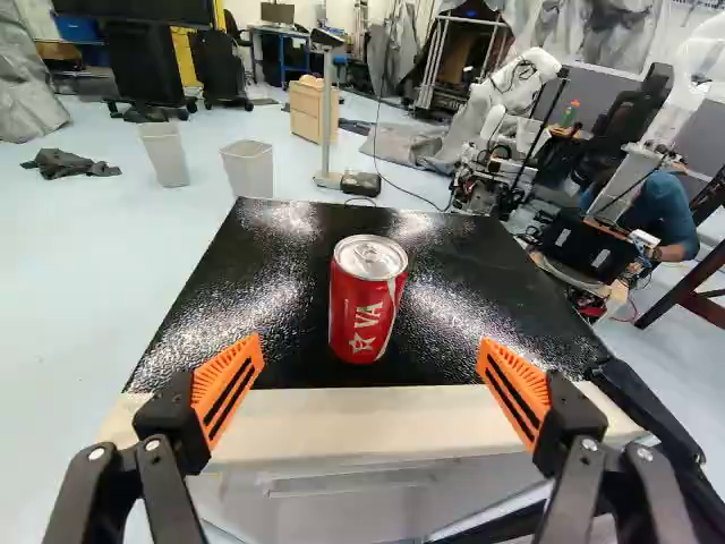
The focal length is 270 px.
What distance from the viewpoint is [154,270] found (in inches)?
54.49

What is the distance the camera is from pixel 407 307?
31.3 centimetres

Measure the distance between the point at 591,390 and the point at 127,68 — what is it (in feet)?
14.92

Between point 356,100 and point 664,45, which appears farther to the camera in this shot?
point 356,100

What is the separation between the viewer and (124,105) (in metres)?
3.32

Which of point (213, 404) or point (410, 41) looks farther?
point (410, 41)

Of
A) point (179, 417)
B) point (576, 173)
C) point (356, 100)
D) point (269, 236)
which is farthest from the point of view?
point (356, 100)

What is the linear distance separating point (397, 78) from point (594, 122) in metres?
5.25

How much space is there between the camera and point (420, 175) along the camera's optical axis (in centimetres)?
296.6

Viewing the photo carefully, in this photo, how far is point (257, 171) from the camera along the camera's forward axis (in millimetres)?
1829

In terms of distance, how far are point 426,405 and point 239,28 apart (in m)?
7.32

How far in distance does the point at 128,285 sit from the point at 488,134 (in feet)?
8.11

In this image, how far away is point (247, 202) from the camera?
17.49 inches

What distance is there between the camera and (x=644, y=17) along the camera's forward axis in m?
2.60

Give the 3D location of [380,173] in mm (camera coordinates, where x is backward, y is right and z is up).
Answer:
(-2807, 69, 1148)

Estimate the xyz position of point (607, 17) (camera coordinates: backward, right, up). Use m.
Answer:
(-2.683, 2.454, 2.799)

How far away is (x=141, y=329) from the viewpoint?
3.690 feet
